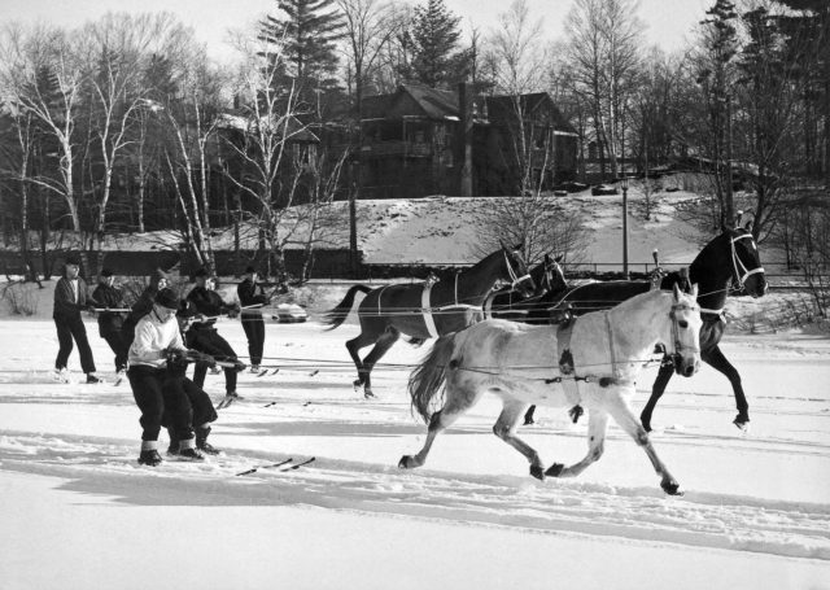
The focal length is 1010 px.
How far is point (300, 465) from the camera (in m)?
8.664
